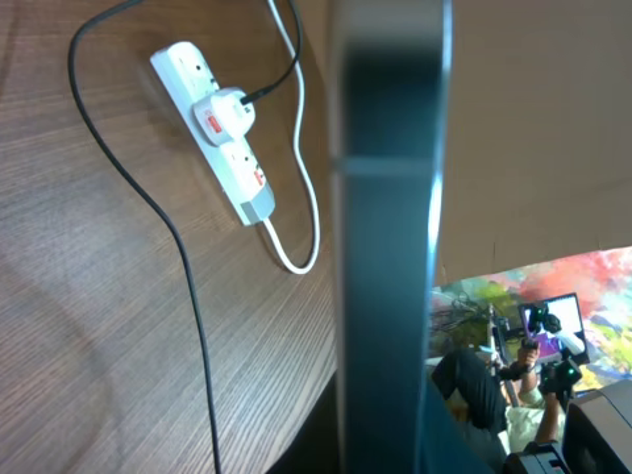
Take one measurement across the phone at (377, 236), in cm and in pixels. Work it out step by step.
Physical size ≈ 1.0 cm
Edges: (343, 235), (437, 238)
Size in pixels = √((437 - 343)² + (238 - 235)²) = 94 px
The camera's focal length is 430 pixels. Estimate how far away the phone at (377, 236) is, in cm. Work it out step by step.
Distance from the camera = focal length × physical size / size in pixels = 430 × 1.0 / 94 = 4.6 cm
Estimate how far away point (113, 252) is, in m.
0.34
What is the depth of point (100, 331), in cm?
31.5
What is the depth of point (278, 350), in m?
0.51
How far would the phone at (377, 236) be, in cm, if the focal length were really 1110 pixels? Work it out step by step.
Distance from the camera = focal length × physical size / size in pixels = 1110 × 1.0 / 94 = 11.8 cm
